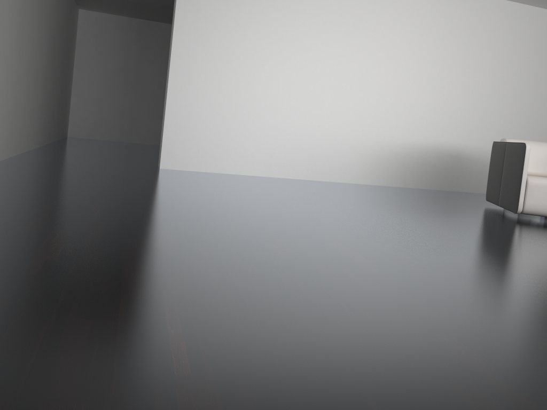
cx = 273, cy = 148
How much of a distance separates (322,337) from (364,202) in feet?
9.33

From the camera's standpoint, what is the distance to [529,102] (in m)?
6.23

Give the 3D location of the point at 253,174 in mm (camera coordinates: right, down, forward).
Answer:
(-223, 292, 5233)

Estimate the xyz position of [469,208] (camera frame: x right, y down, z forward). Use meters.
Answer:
(1.84, 0.56, 4.42)

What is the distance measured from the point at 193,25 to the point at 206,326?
4.12 m

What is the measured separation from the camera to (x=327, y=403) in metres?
0.97

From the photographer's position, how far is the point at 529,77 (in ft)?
20.3

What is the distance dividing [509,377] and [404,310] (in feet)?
1.35

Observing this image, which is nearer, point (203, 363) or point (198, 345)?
point (203, 363)

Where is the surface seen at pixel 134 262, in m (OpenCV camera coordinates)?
(-0.52, 0.42, 1.74)

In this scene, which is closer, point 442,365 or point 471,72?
point 442,365

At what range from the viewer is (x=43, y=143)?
6.11 meters

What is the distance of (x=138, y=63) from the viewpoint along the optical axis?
28.2ft

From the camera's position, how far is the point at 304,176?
5.41 meters

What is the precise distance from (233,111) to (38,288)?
3.81 m

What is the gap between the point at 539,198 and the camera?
12.9 ft

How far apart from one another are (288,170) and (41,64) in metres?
3.15

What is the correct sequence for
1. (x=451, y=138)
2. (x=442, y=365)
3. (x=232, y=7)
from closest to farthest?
(x=442, y=365)
(x=232, y=7)
(x=451, y=138)

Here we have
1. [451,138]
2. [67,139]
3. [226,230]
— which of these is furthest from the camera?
[67,139]

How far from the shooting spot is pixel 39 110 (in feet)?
18.7

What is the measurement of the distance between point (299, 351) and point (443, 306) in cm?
69

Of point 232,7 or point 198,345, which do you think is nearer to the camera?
point 198,345

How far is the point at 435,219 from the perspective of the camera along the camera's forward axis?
3.56 m
